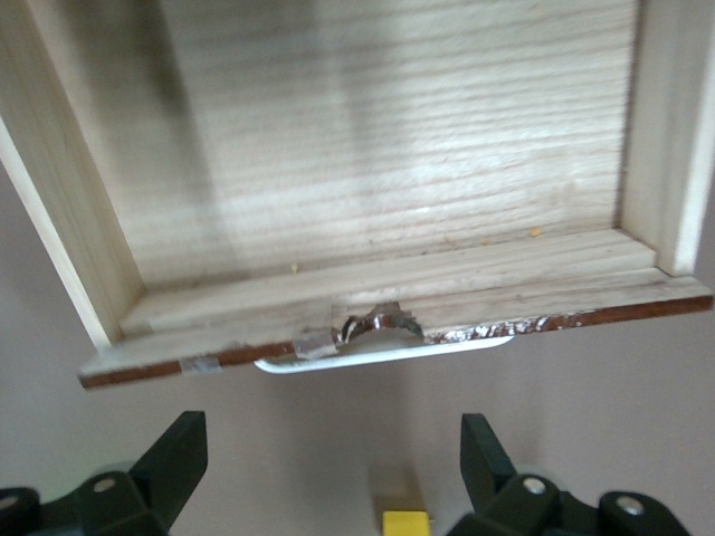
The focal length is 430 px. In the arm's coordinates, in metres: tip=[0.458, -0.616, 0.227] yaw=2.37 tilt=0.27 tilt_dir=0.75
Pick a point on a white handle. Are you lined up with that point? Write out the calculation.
White handle: pixel (381, 353)
Going straight down, the gripper lands at: (342, 353)
Offset right in the picture ≈ 0.022 m
Offset up in the picture ≈ -0.019 m
Picture right, in the arm's axes = (cos(yaw), sin(yaw)) = (cos(2.37), sin(2.37)) = (-0.717, 0.697)
Picture up, in the arm's axes = (-sin(yaw), cos(yaw)) = (-0.697, -0.717)
Move = offset right * picture right + offset up * picture up = 0.022 * (-0.717, 0.697) + (-0.019) * (-0.697, -0.717) = (-0.003, 0.029) m
Target = tip + move = (0.458, -0.616) + (-0.003, 0.029) = (0.455, -0.587) m
Distance to move = sqrt((-0.003)^2 + 0.029^2) = 0.029 m
Lined up (within 0.02 m)? 0.029 >= 0.02, so no
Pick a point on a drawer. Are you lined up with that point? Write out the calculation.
Drawer: pixel (369, 145)
Going straight down, the gripper lands at: (342, 353)
Offset right in the picture ≈ 0.015 m
Offset up in the picture ≈ 0.097 m
Picture right, in the arm's axes = (cos(yaw), sin(yaw)) = (cos(2.37), sin(2.37)) = (-0.717, 0.697)
Picture up, in the arm's axes = (-sin(yaw), cos(yaw)) = (-0.697, -0.717)
Move = offset right * picture right + offset up * picture up = 0.015 * (-0.717, 0.697) + 0.097 * (-0.697, -0.717) = (-0.078, -0.059) m
Target = tip + move = (0.458, -0.616) + (-0.078, -0.059) = (0.380, -0.675) m
Distance to move = sqrt((-0.078)^2 + (-0.059)^2) = 0.098 m
Lined up (within 0.02 m)? 0.098 >= 0.02, so no
